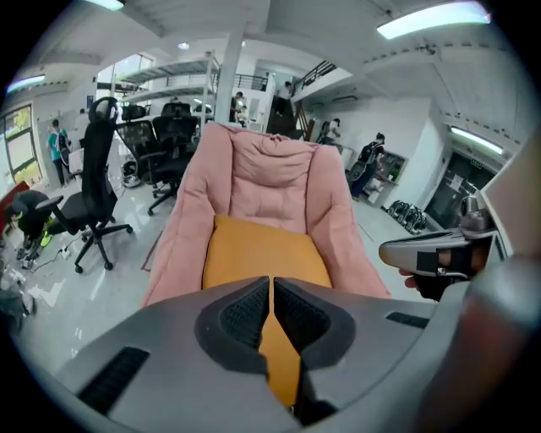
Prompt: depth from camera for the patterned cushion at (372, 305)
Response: Not in this picture.

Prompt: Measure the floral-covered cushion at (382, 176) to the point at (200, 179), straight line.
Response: No floral-covered cushion in this image.

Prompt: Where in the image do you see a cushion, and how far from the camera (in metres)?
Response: (262, 253), 0.354m

